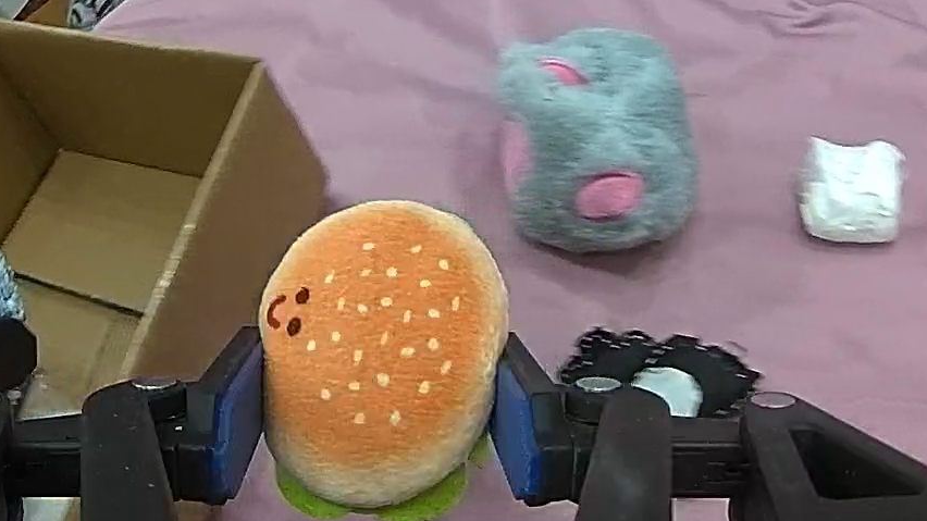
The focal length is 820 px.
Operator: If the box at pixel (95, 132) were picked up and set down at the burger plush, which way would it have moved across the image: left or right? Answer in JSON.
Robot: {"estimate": "right"}
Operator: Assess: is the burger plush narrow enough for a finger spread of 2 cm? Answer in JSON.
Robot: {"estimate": false}
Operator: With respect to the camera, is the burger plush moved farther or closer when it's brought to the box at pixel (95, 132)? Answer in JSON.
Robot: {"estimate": "farther"}
